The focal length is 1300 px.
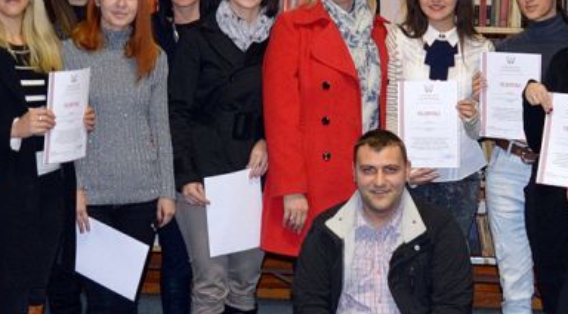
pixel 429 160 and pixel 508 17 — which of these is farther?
pixel 508 17

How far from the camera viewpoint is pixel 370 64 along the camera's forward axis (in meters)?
5.12

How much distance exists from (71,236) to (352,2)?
144cm

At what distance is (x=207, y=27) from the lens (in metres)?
5.12

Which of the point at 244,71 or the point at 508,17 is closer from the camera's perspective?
the point at 244,71

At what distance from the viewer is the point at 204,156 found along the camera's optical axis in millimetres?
5102

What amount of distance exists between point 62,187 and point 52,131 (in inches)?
10.9

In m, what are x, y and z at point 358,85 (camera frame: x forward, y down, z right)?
(5.09, -0.28, 0.29)

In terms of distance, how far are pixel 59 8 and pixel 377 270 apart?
1.61m

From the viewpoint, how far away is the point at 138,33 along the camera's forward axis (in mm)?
4901

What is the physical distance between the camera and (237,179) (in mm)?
5102

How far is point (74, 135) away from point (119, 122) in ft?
0.99

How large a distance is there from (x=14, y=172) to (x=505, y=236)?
1.95 m

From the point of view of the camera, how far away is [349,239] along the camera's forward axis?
4.74 meters

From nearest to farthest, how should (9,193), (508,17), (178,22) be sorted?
(9,193) < (178,22) < (508,17)

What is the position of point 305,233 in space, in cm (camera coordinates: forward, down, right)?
(514, 30, 8)

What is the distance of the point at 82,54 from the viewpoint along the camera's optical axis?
4.85 meters

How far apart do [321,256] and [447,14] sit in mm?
1112

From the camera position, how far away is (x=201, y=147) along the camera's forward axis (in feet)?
16.8

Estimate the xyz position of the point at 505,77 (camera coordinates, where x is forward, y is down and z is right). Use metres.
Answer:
(4.98, -0.30, 0.84)

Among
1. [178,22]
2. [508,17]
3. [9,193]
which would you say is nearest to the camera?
[9,193]

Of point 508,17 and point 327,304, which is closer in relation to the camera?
point 327,304

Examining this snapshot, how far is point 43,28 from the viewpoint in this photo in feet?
15.1
